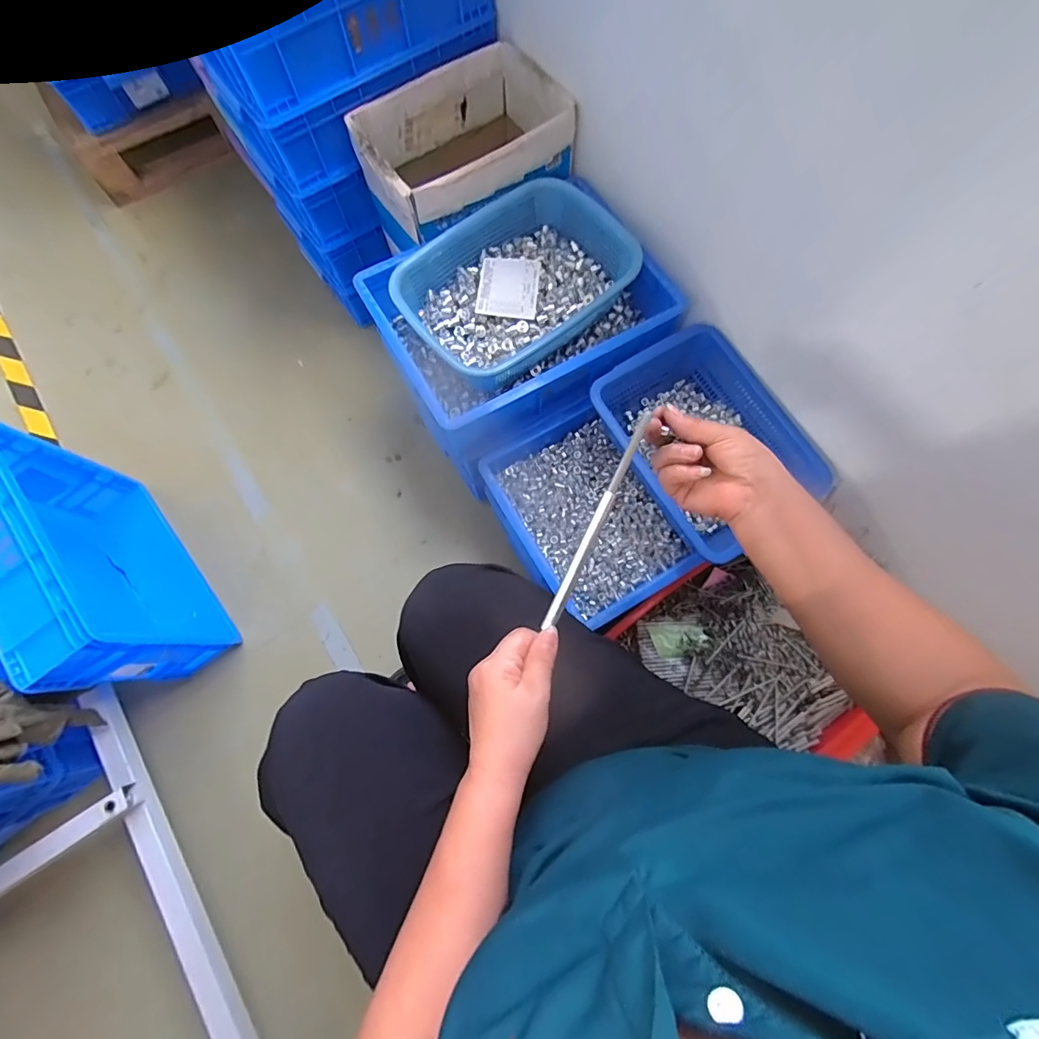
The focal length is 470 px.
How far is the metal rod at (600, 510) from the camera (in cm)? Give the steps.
Edges: (649, 412), (547, 630)
Actual span ~ 20.3 cm
Span in pixels = sqrt((649 - 547)**2 + (630 - 412)**2) = 241 px
Depth = focal length * actual span / span in pixels = 470 * 20.3 / 241 = 39.6 cm
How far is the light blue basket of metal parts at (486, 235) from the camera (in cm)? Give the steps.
Edges: (424, 343), (615, 217)
Actual span ~ 35.0 cm
Span in pixels = sqrt((615 - 424)**2 + (343 - 217)**2) = 229 px
Depth = focal length * actual span / span in pixels = 470 * 35.0 / 229 = 71.8 cm
